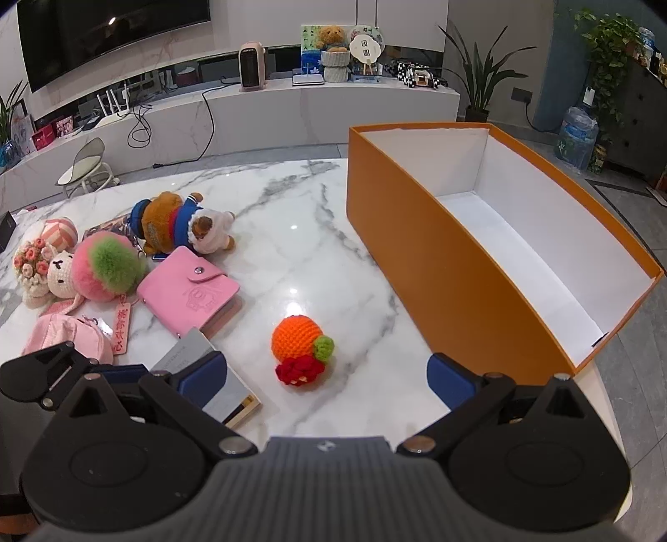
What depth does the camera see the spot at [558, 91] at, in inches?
54.2
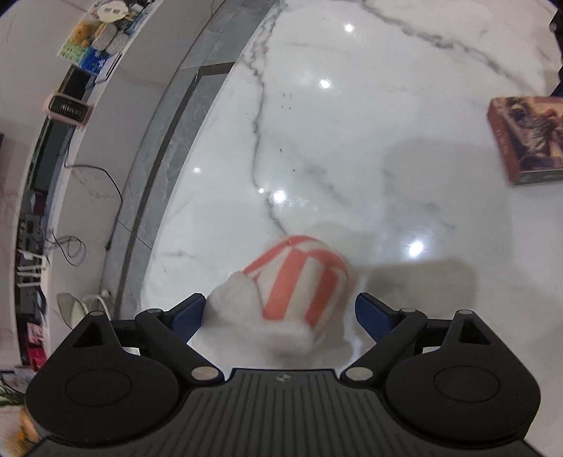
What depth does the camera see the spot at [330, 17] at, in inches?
8.1
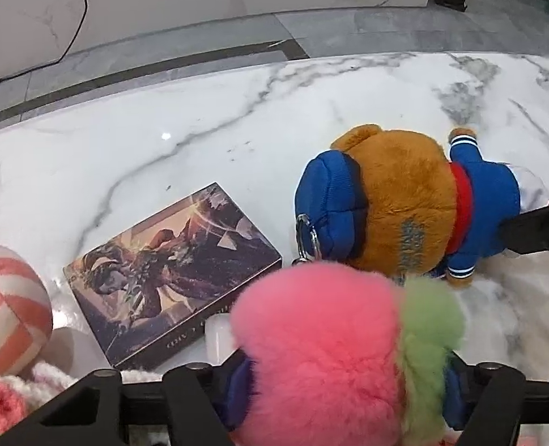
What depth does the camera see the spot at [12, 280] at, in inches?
5.4
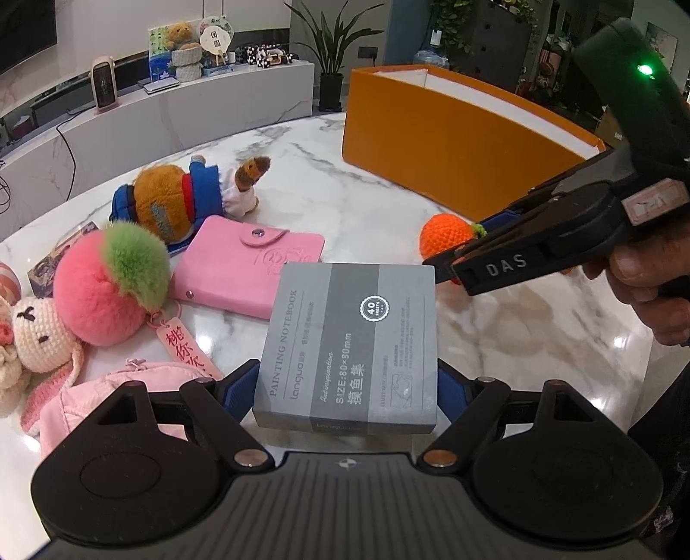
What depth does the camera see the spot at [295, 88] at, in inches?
54.2
